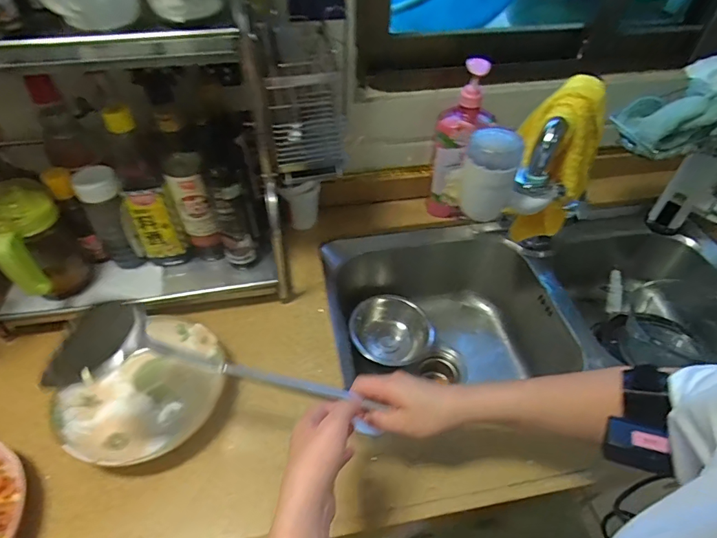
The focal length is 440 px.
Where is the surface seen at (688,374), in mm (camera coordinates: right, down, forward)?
(265, 84, 354)

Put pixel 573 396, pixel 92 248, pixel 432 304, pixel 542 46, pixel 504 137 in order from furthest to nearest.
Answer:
pixel 432 304 → pixel 542 46 → pixel 92 248 → pixel 504 137 → pixel 573 396

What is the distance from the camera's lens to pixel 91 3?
46.5 centimetres

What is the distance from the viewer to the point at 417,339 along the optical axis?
2.959 ft

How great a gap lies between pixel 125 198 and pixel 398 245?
1.535 ft

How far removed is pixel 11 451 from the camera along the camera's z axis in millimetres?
498

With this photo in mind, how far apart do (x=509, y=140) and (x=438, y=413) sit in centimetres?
30.2

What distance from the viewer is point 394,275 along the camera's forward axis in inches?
36.06

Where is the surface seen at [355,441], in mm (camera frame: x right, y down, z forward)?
(-3, 207, 529)

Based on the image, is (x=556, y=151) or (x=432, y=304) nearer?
(x=556, y=151)

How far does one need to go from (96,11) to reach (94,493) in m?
0.52

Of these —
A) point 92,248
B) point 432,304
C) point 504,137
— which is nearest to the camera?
point 504,137

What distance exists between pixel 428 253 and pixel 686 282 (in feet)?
1.82

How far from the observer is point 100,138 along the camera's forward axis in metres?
0.59

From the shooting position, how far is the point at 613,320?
89.9cm

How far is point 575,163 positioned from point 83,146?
64.5cm

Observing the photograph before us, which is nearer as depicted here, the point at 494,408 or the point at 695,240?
the point at 494,408

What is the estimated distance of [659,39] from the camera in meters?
0.79

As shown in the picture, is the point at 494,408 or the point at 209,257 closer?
the point at 494,408

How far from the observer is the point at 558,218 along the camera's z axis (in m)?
0.61

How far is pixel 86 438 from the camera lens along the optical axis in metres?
0.51

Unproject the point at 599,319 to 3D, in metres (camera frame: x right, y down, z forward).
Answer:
(0.511, 0.108, 0.936)

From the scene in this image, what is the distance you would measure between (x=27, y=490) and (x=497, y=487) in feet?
1.74
